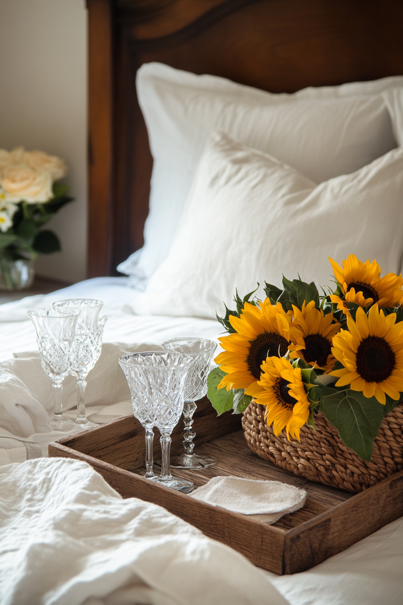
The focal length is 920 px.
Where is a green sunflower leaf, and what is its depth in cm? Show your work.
Position in the image: (353, 418)
Opposite edges: (328, 386), (373, 448)
Size in pixels = sqrt((373 - 328)^2 + (448 - 386)^2) = 77 px
True size ≈ 9.5 cm
Depth = focal length * true size / size in pixels = 920 * 9.5 / 77 = 113.5 cm
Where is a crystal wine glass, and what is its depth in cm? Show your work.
Position in the image: (158, 403)
Opposite edges: (153, 351), (167, 486)
Size in pixels = sqrt((167 - 153)^2 + (486 - 351)^2) = 136 px
True size ≈ 17.8 cm
Depth = focal length * true size / size in pixels = 920 * 17.8 / 136 = 120.4 cm
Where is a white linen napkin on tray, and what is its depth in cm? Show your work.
Position in the image: (252, 497)
Opposite edges: (194, 491), (304, 503)
Size in pixels = sqrt((304 - 194)^2 + (503 - 491)^2) = 111 px
True size ≈ 14.2 cm
Depth = focal length * true size / size in pixels = 920 * 14.2 / 111 = 117.7 cm
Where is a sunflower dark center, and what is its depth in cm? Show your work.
Position in the image: (374, 359)
Opposite edges: (373, 336), (376, 381)
Size in pixels = sqrt((376 - 373)^2 + (381 - 336)^2) = 45 px
True size ≈ 5.7 cm
Depth = focal length * true size / size in pixels = 920 * 5.7 / 45 = 116.5 cm
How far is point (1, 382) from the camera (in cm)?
133.8
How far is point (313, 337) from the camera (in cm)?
122.0
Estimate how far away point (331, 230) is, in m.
1.752
